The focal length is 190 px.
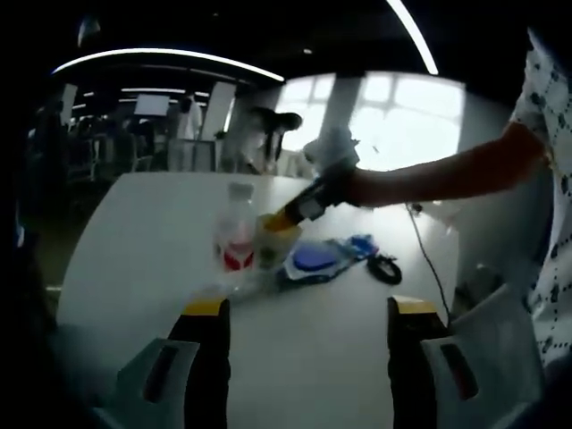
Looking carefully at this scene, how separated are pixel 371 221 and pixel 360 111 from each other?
99.40 inches

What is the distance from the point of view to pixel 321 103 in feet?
10.25

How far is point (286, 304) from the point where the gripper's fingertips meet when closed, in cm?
18.6

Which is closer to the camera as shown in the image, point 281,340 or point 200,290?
point 281,340

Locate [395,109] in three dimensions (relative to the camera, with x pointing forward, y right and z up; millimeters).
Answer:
(2185, 1320, 1595)

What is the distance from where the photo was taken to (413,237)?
2.683ft

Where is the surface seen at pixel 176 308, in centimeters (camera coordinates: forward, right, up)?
(20.4, -18.3, -12.7)

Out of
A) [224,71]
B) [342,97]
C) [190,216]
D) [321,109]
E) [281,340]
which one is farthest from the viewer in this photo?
[224,71]

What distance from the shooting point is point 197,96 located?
13.502ft

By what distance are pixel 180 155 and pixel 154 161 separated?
5.287 feet

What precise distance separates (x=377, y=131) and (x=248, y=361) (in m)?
2.94

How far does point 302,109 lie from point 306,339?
160.39 inches

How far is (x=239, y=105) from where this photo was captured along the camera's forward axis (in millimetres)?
5062

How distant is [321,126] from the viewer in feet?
10.48

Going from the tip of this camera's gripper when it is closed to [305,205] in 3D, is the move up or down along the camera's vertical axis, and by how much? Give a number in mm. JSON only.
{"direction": "up", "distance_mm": 71}

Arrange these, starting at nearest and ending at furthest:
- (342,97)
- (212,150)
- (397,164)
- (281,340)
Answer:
(281,340)
(212,150)
(397,164)
(342,97)

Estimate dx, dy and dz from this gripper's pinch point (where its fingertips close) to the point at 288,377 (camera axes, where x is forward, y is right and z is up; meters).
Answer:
(0.042, -0.017, -0.136)

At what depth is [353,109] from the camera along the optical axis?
2.68 metres

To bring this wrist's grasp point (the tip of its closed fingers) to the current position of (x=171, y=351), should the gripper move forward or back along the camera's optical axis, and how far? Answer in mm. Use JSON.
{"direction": "back", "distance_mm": 78}

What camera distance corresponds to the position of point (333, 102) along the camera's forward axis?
2930 mm

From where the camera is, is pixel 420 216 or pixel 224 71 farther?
pixel 224 71

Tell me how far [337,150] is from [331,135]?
0.02 m

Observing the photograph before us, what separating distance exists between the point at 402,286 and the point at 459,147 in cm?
231.4

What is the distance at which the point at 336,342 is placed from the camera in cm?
23.2

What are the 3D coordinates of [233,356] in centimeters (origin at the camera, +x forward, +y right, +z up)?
(17.5, -8.6, -16.6)

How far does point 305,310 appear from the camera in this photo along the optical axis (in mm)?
282
